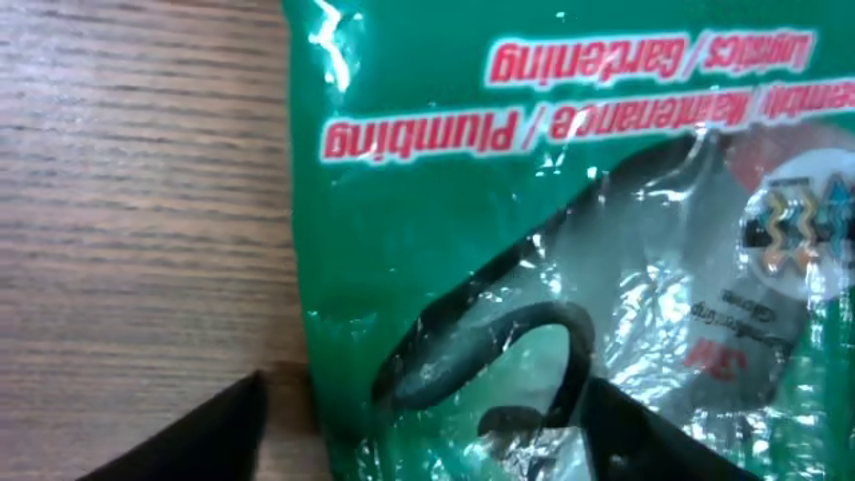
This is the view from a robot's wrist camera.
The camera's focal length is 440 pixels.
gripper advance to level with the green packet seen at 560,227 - 1.6 cm
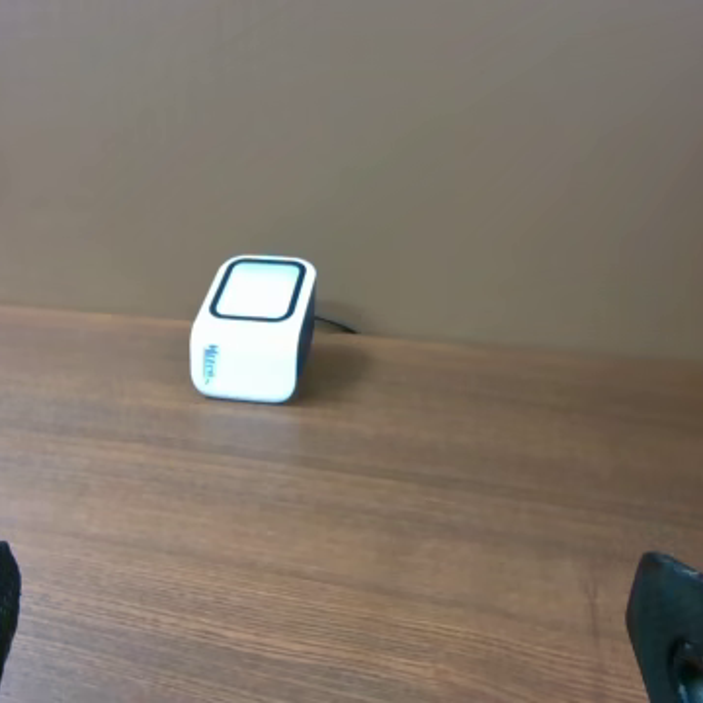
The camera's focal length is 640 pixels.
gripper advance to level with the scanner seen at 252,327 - 39.5 cm
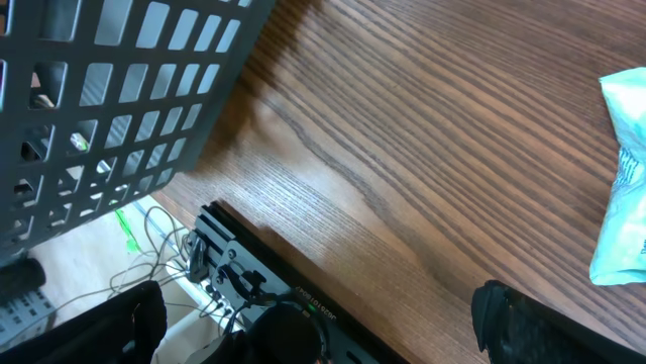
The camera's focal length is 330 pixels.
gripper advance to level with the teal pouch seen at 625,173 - 10.3 cm
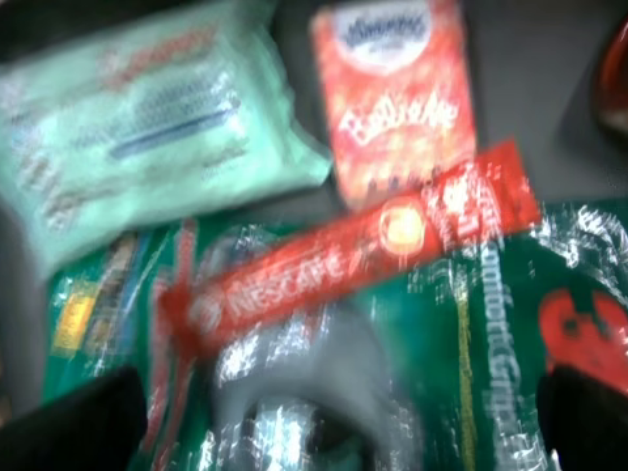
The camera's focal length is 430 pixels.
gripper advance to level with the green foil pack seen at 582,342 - 4.5 cm
